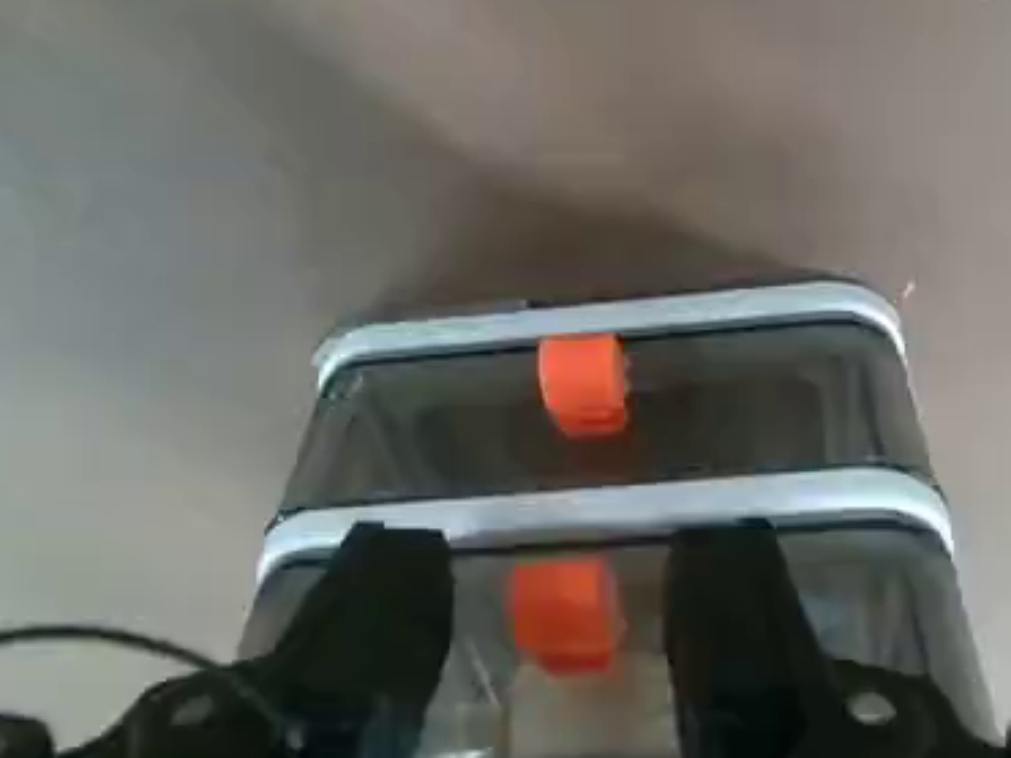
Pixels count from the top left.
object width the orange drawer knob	17 millimetres
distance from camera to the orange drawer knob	161 millimetres
